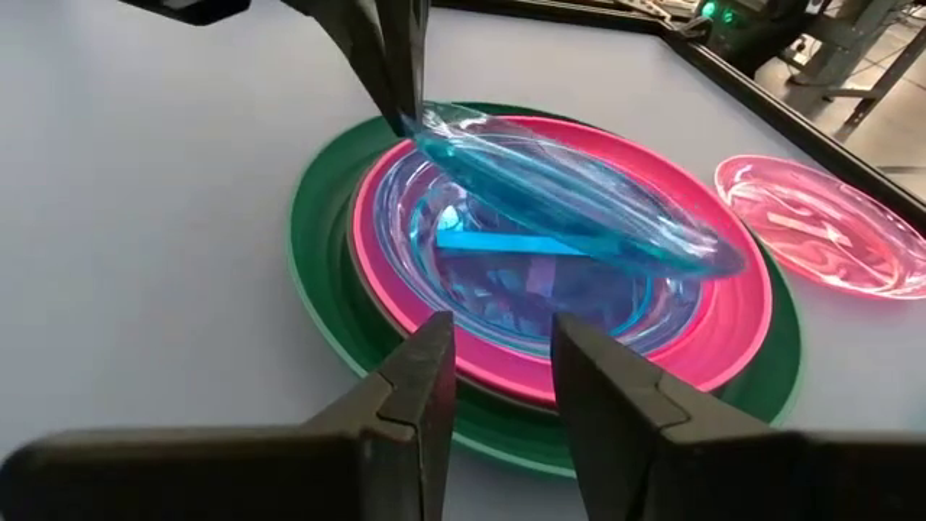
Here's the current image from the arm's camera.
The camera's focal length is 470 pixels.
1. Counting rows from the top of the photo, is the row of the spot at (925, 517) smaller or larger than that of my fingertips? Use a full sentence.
The row number is larger for the spot at (925, 517).
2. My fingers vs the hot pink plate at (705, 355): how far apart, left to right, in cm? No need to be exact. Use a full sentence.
The lateral shift required before the jaws line up with the hot pink plate at (705, 355) is 8 centimeters right.
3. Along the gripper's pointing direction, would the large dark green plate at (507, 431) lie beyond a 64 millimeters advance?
no
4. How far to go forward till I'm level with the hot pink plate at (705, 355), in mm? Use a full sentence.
To be level with the hot pink plate at (705, 355), the gripper must still advance 64 millimeters.
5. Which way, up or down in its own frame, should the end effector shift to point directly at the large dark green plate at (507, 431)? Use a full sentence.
In the tool frame, pointing straight at the large dark green plate at (507, 431) requires the gripper to move down.
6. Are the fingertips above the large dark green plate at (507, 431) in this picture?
Yes.
